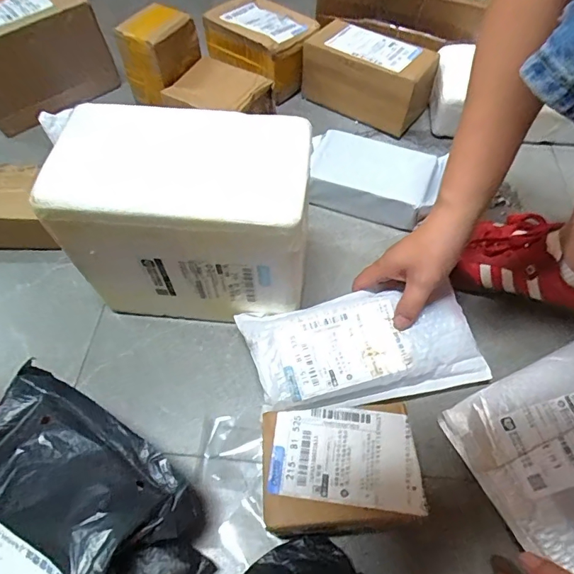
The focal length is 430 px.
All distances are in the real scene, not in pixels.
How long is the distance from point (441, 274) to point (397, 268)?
0.141 ft

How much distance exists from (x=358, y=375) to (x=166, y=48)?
537mm

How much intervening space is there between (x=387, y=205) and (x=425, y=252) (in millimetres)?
157

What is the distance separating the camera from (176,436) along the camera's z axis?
443 millimetres

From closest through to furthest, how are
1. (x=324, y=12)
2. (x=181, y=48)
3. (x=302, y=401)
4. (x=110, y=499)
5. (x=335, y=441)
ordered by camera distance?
1. (x=110, y=499)
2. (x=335, y=441)
3. (x=302, y=401)
4. (x=181, y=48)
5. (x=324, y=12)

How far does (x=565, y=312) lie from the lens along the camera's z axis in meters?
0.52

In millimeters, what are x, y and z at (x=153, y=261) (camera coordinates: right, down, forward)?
(-129, -24, 415)

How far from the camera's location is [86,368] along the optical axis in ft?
1.59

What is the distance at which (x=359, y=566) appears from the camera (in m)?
0.39

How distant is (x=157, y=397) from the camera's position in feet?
1.53

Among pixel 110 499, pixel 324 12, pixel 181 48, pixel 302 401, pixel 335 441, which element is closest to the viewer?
pixel 110 499

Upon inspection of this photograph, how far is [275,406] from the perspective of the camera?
423 millimetres

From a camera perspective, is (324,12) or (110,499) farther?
(324,12)

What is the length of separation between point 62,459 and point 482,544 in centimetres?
37.4

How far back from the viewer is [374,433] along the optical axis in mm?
367

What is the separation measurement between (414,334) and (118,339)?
335mm

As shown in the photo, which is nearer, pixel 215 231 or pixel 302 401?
pixel 215 231

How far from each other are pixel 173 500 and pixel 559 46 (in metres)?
0.39

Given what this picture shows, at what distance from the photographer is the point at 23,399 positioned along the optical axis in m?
0.37

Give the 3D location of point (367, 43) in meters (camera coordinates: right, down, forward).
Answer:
(0.128, -0.389, 0.689)

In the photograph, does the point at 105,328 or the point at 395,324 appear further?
the point at 105,328

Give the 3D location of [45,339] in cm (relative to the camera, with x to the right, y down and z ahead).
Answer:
(-28.3, 6.2, 50.7)

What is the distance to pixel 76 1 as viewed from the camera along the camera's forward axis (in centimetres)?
61.5
